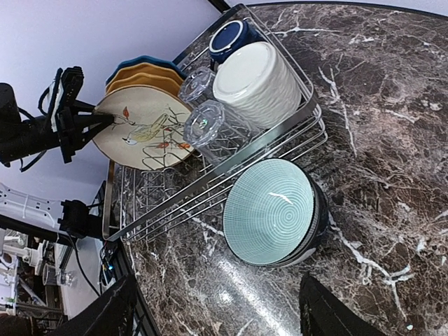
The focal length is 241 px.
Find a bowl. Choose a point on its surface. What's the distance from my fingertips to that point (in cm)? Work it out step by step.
Where the fingertips would meet: at (218, 290), depth ≈ 9.4 cm
Bowl: at (273, 211), depth ≈ 27.5 cm
Ahead = object depth − fingertip depth = 27.5 − 9.4 = 18.1 cm
Right of the fingertips ≈ 6.6 cm
Down from the fingertips ≈ -0.2 cm
Distance = √(ahead² + right² + down²) = √(18.1² + 6.6² + (-0.2)²) = 19.3 cm
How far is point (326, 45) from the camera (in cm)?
34.4
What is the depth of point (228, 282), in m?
0.315
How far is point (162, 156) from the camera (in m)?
0.461
